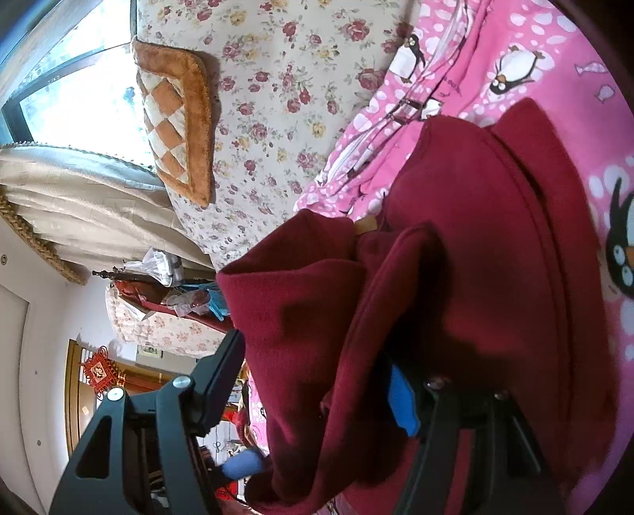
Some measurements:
(1) In this picture, how far from the camera is pixel (140, 203)?
A. 275.4cm B. 43.8cm C. 149.3cm D. 80.9cm
Solution: D
(2) Tell me how far into the scene pixel (231, 446) sits, measured from the camera.
A. 169.6cm B. 87.5cm
Solution: A
(3) Looking at this photo, what's the depth of pixel (118, 351)?
A. 276.8cm B. 174.6cm C. 438.9cm D. 695.9cm
Solution: B
(4) Pixel (207, 103) is how far from the camera?
A. 72.8cm B. 30.7cm C. 112.1cm D. 47.2cm
Solution: B
(5) So how far away from us is pixel (202, 382) in this picture?
A. 7.5cm B. 14.7cm C. 2.0cm D. 3.9cm
Solution: A
(6) From where this photo was taken, how far away is pixel (224, 325)?
A. 121.2cm B. 62.0cm C. 31.7cm D. 237.2cm
Solution: A
